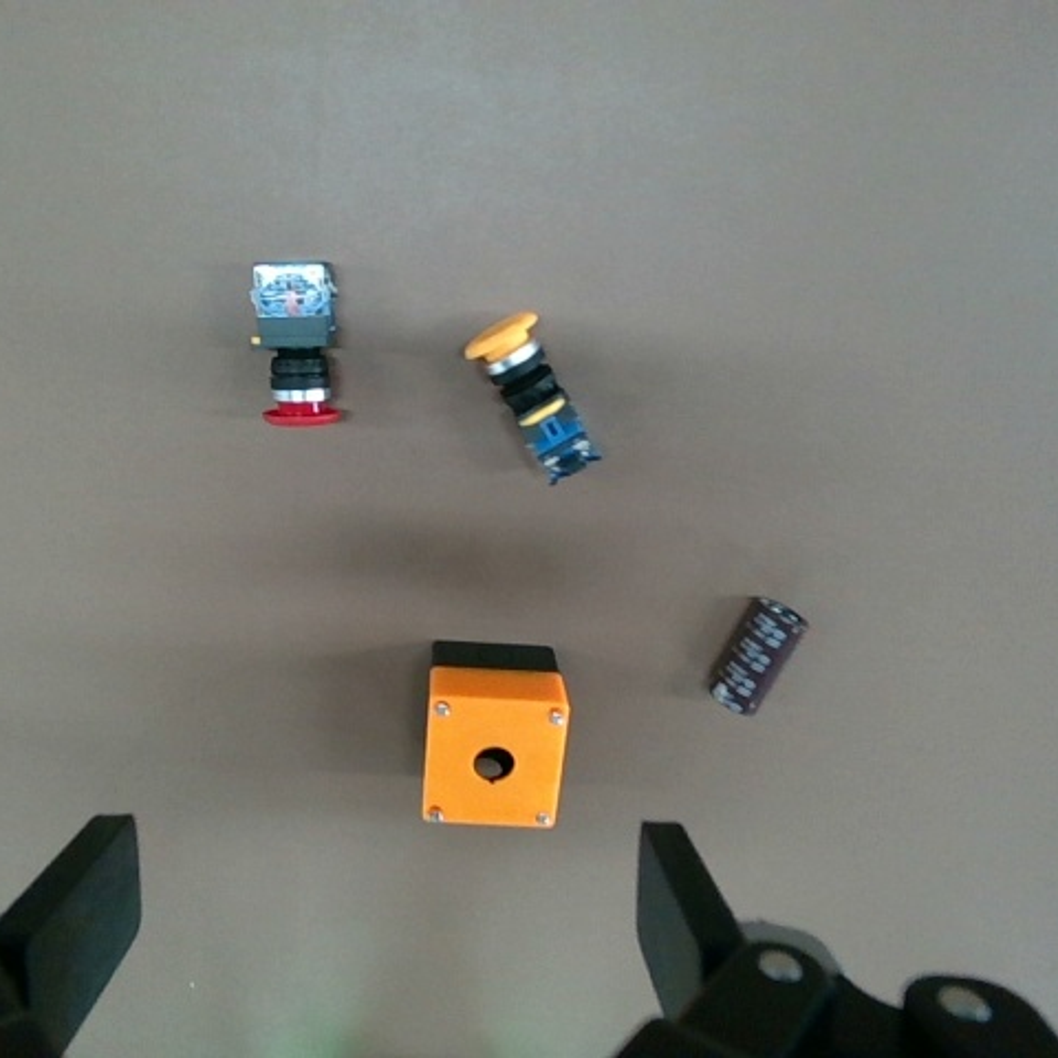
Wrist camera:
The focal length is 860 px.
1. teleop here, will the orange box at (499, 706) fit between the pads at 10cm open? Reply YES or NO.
YES
